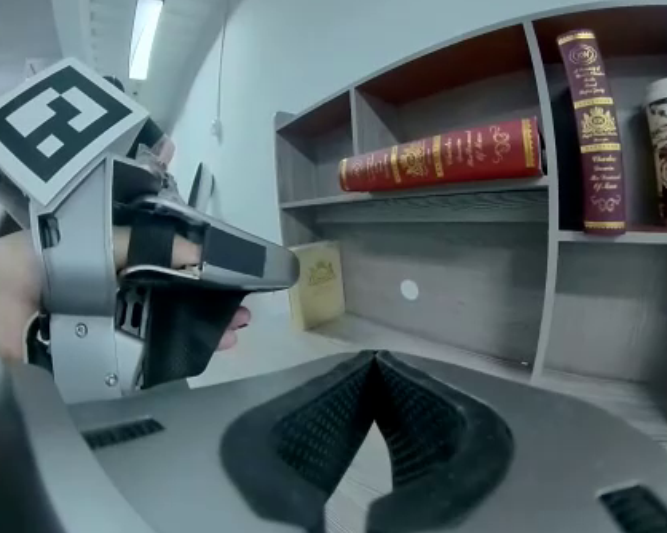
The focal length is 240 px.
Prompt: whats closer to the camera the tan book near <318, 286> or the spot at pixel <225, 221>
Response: The tan book near <318, 286>.

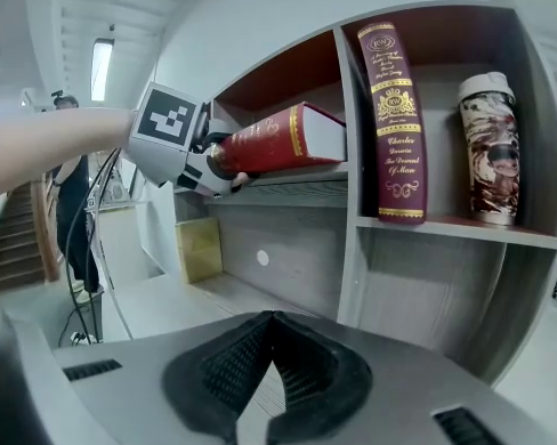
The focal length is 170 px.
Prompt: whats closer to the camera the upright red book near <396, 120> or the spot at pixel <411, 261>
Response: The upright red book near <396, 120>.

